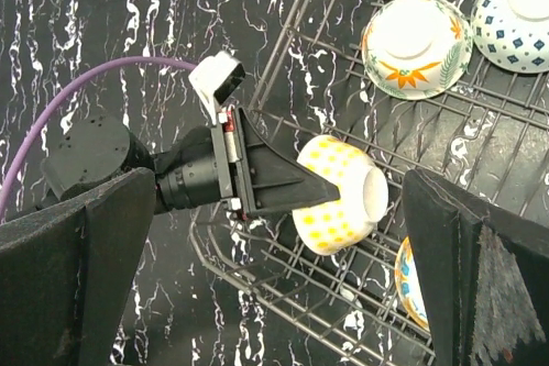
> Could you estimate how far the blue-dotted bowl located at <535, 13> is from the camera (m)?
The blue-dotted bowl located at <535, 13> sits about 0.393 metres away.
> If I'm looking through this camera, how far away is the yellow dotted bowl located at <331, 226> (m)?
Around 0.387 metres.
> To grab the yellow dotted bowl located at <331, 226>, do I steer left or right?
right
> how much do we shift the wrist sideways to center the fingers on the blue-dotted bowl located at <535, 13>
(Unit: m)
Around 0.226 metres to the right.
